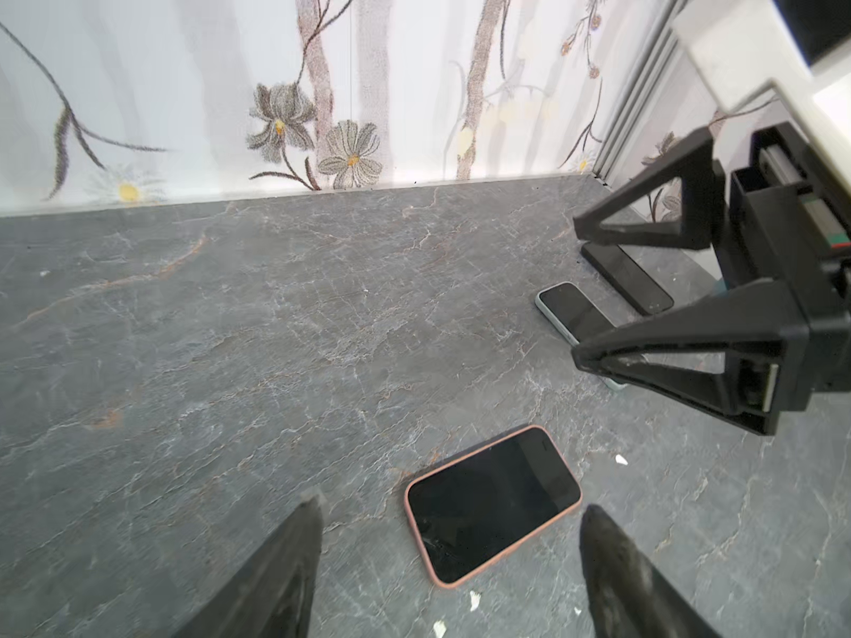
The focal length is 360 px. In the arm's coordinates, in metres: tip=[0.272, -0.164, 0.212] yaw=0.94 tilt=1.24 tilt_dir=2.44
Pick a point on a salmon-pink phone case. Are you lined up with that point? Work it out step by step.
Salmon-pink phone case: at (448, 586)
Going straight down, the gripper lands at: (381, 618)
Error right in the image ≈ 0.044 m
Error up in the image ≈ 0.016 m
Image right, in the arm's axes = (cos(yaw), sin(yaw)) = (cos(0.94), sin(0.94)) = (0.590, 0.808)
Image up, in the arm's axes = (-sin(yaw), cos(yaw)) = (-0.808, 0.590)
Move = error right × image right + error up × image up = 0.044 × (0.590, 0.808) + 0.016 × (-0.808, 0.590) = (0.013, 0.045) m
Goal = tip + move = (0.272, -0.164) + (0.013, 0.045) = (0.285, -0.119) m
Distance to move = √(0.013² + 0.045²) = 0.047 m
Lined up (within 0.02 m)? 0.047 ≥ 0.02, so no
